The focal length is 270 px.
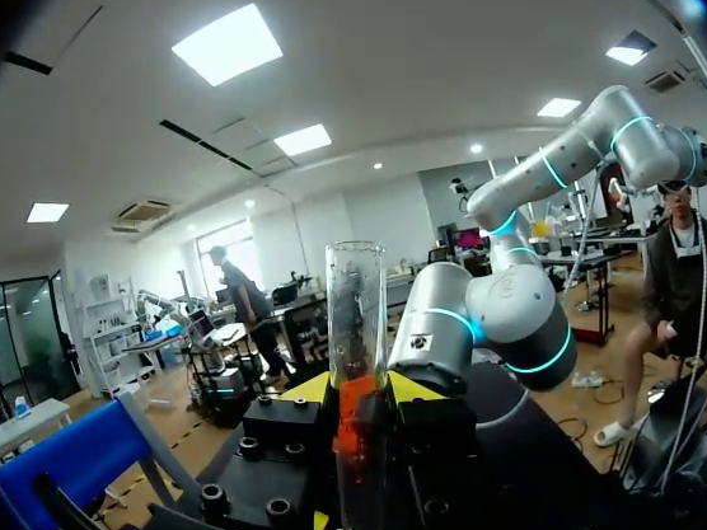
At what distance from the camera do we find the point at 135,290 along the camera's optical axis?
3.731 metres

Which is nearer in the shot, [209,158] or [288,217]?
[209,158]

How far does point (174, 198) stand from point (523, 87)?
4868 millimetres

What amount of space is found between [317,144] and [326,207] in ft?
6.954

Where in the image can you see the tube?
[356, 338]

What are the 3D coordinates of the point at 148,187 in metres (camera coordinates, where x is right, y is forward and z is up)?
(-2.584, 2.573, 1.000)

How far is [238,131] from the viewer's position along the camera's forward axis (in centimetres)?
231.1

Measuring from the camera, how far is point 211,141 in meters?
2.293

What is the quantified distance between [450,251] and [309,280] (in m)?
2.626

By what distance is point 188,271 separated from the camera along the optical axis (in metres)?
5.213

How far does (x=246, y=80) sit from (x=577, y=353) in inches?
131.61

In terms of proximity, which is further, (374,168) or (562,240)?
(374,168)

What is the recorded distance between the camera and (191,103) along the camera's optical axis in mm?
1591

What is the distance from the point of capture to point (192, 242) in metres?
5.408

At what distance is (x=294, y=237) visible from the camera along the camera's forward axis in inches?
206.17

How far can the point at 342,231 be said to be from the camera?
5.225m

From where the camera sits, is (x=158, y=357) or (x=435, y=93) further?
(x=158, y=357)

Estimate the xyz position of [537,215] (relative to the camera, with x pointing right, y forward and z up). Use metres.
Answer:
(3.929, 4.761, 1.099)
